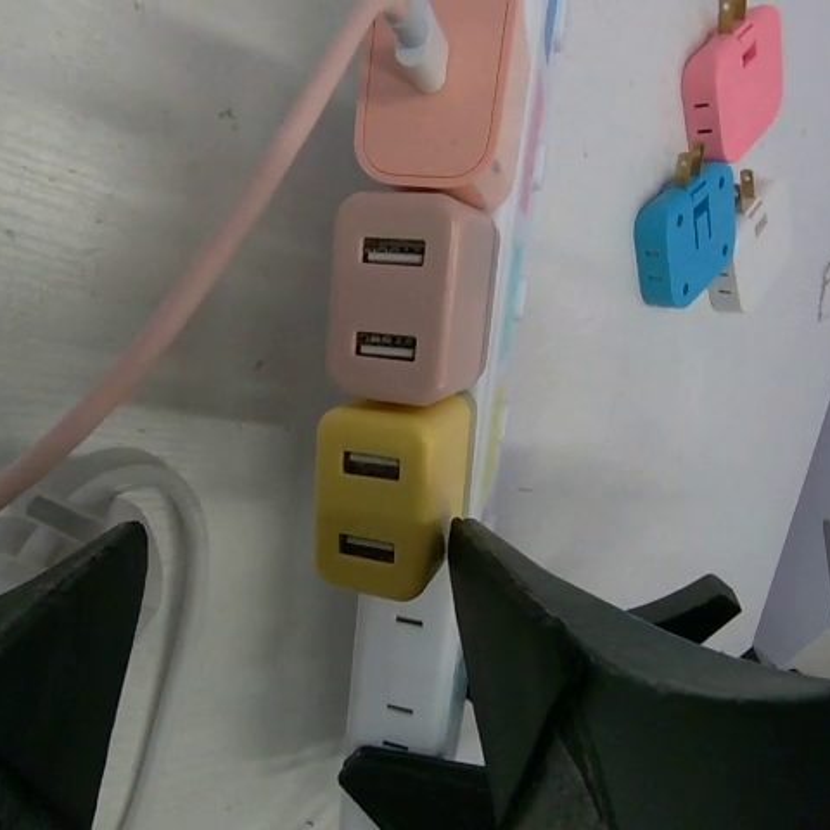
The arm's lateral step to align the jaws with the socket near x=398, y=683 is 2.6 centimetres right.
Relative to the jaws, the side-to-side position of the plug near x=393, y=502 is 2.0 centimetres right.
